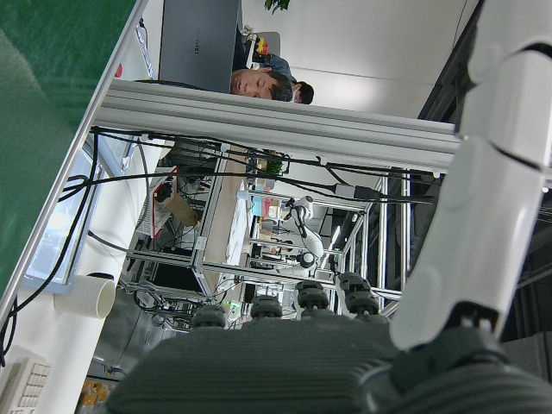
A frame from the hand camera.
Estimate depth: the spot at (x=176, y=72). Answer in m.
Maybe 1.209 meters.
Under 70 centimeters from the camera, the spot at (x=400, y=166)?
yep
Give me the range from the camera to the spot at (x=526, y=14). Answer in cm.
It's roughly 7.7 centimeters from the lens.
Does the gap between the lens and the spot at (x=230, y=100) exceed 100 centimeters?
nope
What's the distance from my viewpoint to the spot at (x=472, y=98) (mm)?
Somewhere near 81 millimeters.
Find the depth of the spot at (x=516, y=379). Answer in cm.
6.4 centimeters or so.
